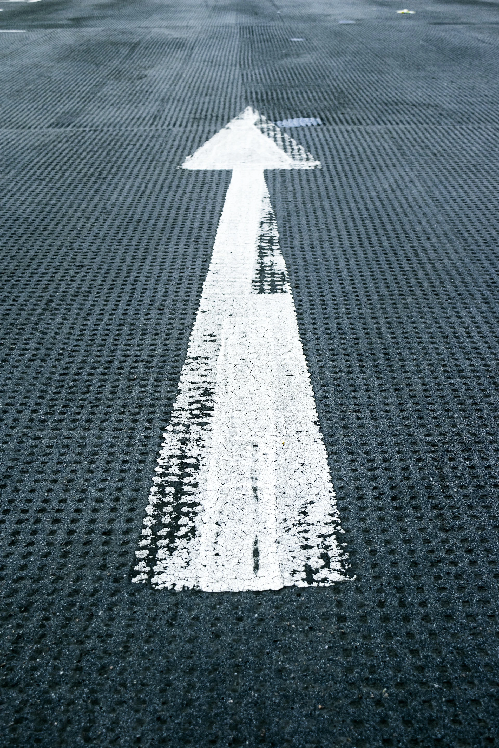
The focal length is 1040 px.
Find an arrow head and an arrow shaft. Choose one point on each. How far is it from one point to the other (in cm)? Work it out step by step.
Arrow head: pixel (250, 146), depth ≈ 395.3 cm
Arrow shaft: pixel (244, 430), depth ≈ 241.7 cm
Gap across the image ≈ 99.3 cm
Depth gap = 395.3 - 241.7 = 153.6 cm
Straight-line distance = √(gap across the image² + depth gap²) = √(99.3² + 153.6²) = 182.9 cm
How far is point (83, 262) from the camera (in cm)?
305.1
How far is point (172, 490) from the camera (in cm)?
228.5
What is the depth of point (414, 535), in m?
2.189
